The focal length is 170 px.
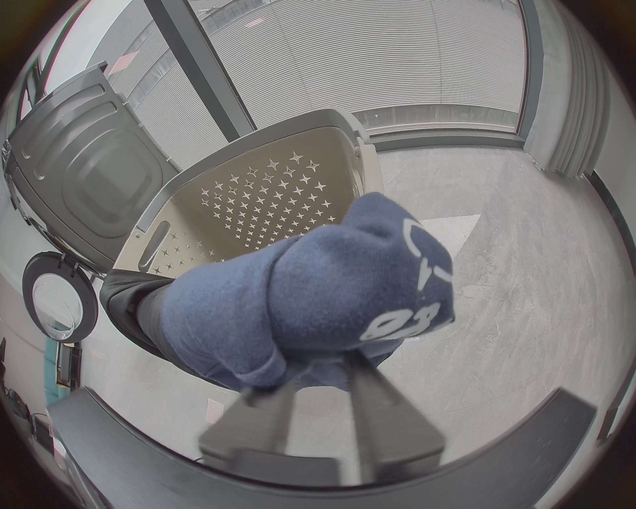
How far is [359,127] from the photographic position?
11.6 centimetres

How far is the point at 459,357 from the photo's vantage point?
256mm

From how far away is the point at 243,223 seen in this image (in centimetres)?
36.1

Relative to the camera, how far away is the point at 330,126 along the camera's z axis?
181 millimetres

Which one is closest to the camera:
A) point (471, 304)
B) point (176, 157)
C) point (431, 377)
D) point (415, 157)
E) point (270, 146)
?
point (270, 146)

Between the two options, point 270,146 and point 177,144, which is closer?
point 270,146

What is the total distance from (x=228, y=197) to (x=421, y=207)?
1.746 ft

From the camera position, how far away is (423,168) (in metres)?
0.578

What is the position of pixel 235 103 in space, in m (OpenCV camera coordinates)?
(-0.355, -0.630, 0.533)

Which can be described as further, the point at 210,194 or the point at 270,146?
the point at 210,194

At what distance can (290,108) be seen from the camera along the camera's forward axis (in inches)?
24.12

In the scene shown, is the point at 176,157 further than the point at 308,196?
Yes

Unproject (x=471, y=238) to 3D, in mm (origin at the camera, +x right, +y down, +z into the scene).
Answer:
(419, -43, 380)

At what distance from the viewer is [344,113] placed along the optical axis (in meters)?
0.144

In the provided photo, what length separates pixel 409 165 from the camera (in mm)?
611

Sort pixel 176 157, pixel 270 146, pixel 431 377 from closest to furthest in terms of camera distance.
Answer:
pixel 270 146
pixel 431 377
pixel 176 157

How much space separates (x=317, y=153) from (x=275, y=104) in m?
0.663

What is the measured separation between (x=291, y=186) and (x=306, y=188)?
0.026 m

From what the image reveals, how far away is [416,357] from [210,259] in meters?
0.499

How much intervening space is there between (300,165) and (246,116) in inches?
26.51

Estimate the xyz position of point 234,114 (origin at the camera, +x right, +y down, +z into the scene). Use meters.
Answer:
(-0.349, -0.569, 0.540)

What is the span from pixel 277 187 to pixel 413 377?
0.446 metres

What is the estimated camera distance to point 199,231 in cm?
33.3
